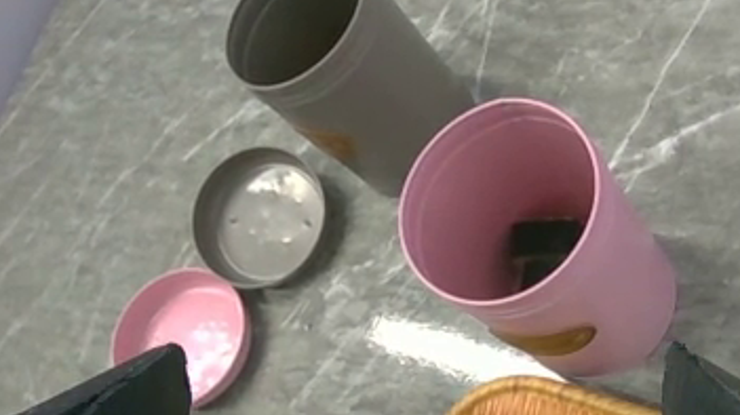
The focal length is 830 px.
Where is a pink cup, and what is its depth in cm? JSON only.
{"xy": [511, 163], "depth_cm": 45.8}
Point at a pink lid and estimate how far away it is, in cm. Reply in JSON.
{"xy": [188, 308], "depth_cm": 65.6}
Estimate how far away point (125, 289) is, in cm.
71.7
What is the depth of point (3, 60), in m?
0.92
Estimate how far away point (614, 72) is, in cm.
57.2
